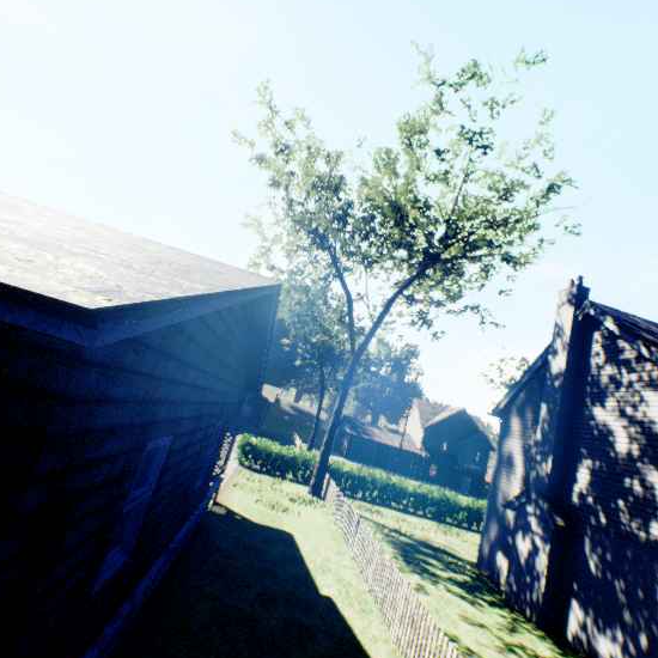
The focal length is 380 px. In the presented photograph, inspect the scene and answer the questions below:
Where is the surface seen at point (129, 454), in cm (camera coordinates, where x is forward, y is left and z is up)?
(386, 199, -125)

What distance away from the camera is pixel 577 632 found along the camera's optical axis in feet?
37.2

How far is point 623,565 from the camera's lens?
1059 cm

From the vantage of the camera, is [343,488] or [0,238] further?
[343,488]

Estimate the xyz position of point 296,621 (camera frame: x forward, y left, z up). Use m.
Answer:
(8.43, 0.72, -6.46)

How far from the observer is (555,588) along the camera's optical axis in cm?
1237

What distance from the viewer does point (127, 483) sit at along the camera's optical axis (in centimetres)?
407

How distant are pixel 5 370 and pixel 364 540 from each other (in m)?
12.9

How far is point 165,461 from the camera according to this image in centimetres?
540

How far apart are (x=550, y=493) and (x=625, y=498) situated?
8.53ft

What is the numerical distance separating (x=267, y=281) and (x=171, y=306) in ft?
15.5

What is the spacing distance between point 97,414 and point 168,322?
1.25 m

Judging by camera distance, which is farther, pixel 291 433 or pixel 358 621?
pixel 291 433

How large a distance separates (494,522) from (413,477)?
3800cm

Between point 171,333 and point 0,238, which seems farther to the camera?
point 171,333

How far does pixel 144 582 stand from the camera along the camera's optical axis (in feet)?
20.4

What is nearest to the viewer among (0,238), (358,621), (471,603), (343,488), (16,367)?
(0,238)

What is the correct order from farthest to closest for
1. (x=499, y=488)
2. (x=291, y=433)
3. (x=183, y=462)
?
(x=291, y=433) > (x=499, y=488) > (x=183, y=462)

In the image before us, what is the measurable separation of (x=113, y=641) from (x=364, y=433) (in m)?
48.4

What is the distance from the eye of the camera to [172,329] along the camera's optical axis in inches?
157

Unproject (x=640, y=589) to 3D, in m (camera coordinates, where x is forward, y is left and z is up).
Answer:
(9.98, -8.24, -6.88)

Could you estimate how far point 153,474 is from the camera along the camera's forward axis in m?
5.11

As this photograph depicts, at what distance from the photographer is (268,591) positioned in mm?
9419
